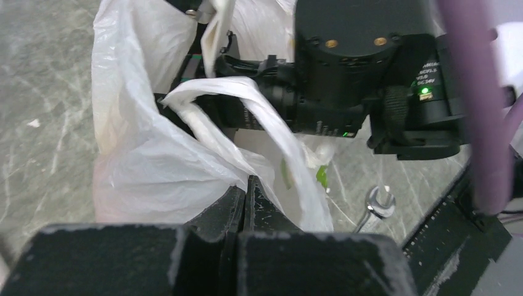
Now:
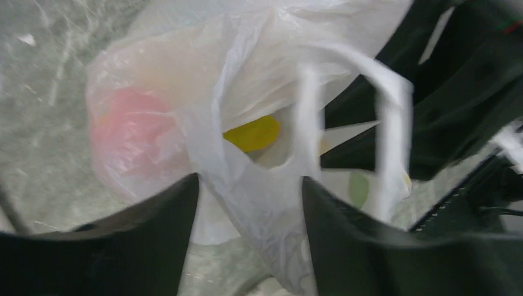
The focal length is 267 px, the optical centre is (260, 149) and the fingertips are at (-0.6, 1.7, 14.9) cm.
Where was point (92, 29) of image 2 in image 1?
[85, 107]
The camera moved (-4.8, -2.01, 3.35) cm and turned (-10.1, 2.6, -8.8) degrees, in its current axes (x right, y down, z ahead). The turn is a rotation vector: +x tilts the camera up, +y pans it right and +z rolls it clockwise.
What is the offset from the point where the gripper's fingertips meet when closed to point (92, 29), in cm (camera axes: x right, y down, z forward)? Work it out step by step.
Match in image 1: (85, 107)
Lens distortion: small
Corrected for the turn = (85, 107) rotated by (10.1, -2.6, 8.8) degrees = (70, 24)
Disparity in x = 70 − 92 = -22 px
Pixels from centre = 70 − 260 = -190 px
Depth = (focal length × move right − pixels from centre × move ahead) / disparity = (267 × (-4.8) − (-190) × 3.35) / (-22) = (-1281.6 − (-636.5)) / (-22) = -645.1 / (-22) = 29.3 cm
Right of the camera ≈ -18.7 cm
Down from the camera ≈ -13.3 cm
From the fingertips = (right, down, depth) − fingertips = (-18.7, -13.3, 29.3) − (-0.6, 1.7, 14.9) = (-18.1, -15.0, 14.4) cm
Between the fingers? no
